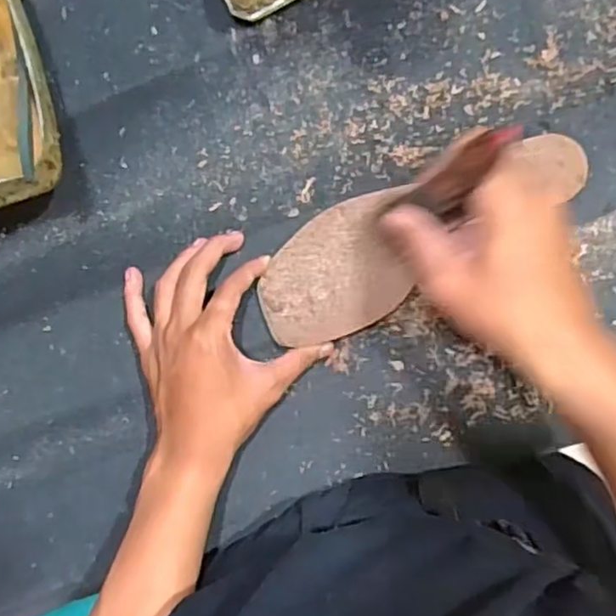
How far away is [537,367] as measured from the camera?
36.7 cm

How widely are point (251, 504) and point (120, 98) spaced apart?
0.328 m

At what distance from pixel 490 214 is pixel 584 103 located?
0.195 metres

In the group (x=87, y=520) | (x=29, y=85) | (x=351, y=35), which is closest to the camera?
(x=29, y=85)

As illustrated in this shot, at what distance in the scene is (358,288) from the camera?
47.9 cm

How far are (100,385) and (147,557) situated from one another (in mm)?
143

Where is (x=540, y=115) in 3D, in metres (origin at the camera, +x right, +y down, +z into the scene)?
(0.168, -0.141, 0.511)

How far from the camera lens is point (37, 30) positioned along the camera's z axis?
0.489 m

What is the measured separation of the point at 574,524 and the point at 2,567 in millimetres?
415

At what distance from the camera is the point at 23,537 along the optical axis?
1.520ft

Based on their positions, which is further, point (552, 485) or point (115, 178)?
point (115, 178)

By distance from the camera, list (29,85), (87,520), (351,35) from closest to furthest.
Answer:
1. (29,85)
2. (87,520)
3. (351,35)

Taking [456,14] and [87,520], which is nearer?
[87,520]

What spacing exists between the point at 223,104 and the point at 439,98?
0.167 meters

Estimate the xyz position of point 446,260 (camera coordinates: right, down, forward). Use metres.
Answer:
(0.078, -0.027, 0.390)

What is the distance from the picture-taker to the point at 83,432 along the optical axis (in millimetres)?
481

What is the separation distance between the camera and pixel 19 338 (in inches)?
18.86

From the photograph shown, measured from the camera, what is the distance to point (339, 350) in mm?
492

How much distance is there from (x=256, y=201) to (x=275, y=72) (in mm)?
101

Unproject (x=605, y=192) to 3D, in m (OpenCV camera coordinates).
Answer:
(0.209, -0.082, 0.501)

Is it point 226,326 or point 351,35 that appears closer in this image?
point 226,326

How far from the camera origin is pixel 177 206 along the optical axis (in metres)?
0.518

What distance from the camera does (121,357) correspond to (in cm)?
48.2
